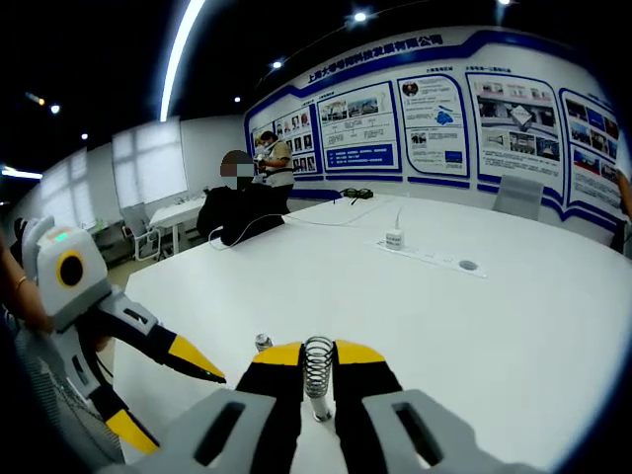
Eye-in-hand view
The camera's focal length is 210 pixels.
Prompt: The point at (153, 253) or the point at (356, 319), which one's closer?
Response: the point at (356, 319)

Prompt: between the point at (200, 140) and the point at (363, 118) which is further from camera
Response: the point at (200, 140)

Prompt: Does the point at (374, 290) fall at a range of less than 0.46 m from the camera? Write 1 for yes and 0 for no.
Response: 1

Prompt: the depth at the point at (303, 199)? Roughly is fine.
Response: 3.6 m

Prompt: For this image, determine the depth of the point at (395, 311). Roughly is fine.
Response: 0.3 m

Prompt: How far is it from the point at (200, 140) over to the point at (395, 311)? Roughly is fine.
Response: 5.0 m

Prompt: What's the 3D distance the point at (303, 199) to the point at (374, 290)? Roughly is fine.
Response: 3.4 m

